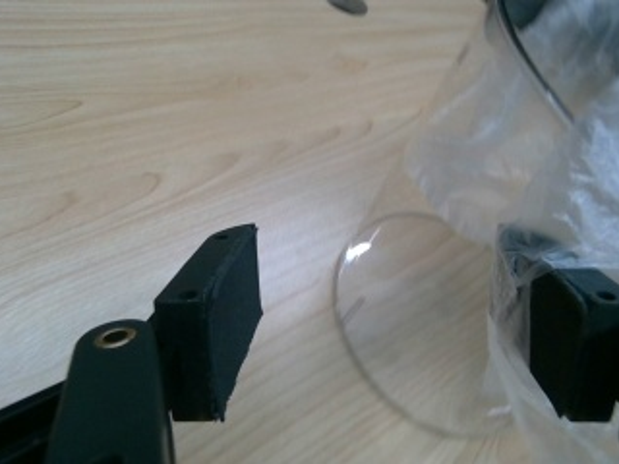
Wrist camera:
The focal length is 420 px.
Prompt: How do the spot at pixel (88, 279) and the spot at pixel (109, 82) compare, which is closer to the camera?
Response: the spot at pixel (88, 279)

Prompt: If you stretched a string from the spot at pixel (204, 116) straight to the spot at pixel (176, 31), how long would it be in millimetres?
Response: 86 mm

Prompt: Distance from camera: which is greater, the spot at pixel (180, 41) or the spot at pixel (74, 202)?
Response: the spot at pixel (180, 41)

Prompt: Please report the distance between the lens and the spot at pixel (176, 31). Use millimetres.
Response: 308 mm

Prompt: please estimate depth for the spot at pixel (204, 116)
Use millimetres.
Response: 271 mm

Prompt: What's the 3D distance the spot at pixel (84, 84) to the spot at pixel (74, 202) in millimetres?
Response: 85 mm

